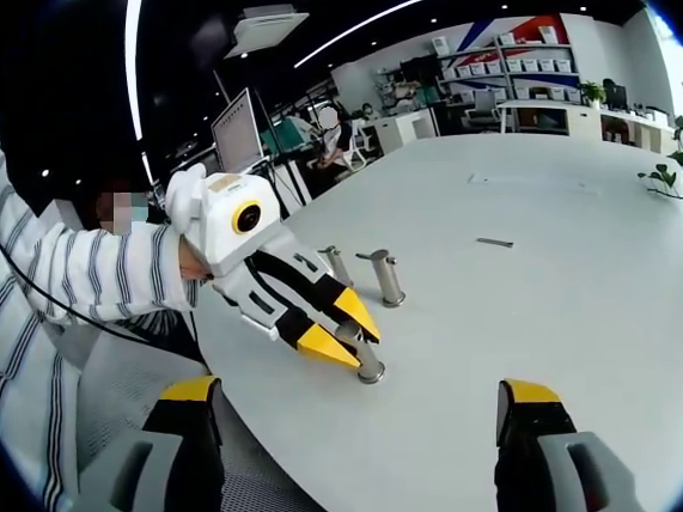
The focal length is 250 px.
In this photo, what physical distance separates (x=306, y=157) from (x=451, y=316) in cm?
264.8

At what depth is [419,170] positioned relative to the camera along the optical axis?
2.194 feet

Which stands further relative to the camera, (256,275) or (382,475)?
(256,275)

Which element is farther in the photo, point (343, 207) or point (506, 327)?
point (343, 207)

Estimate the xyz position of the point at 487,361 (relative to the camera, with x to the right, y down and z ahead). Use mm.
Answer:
(124, 88, 176)

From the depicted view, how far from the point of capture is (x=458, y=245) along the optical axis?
1.067 ft

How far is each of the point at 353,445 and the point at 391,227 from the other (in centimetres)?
35.1

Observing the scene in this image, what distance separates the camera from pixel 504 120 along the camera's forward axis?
2239mm

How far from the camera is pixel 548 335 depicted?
0.164m

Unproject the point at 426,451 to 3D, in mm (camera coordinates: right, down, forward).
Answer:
(61, 140, 135)

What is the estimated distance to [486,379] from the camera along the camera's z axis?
16.3cm

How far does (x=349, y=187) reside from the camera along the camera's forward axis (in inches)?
29.55

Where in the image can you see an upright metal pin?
(365, 359)

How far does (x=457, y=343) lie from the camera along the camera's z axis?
205 millimetres

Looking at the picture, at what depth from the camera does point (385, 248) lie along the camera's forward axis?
388 mm

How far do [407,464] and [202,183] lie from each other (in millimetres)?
256

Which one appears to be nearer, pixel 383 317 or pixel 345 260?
pixel 383 317

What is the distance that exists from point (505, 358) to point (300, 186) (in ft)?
7.789
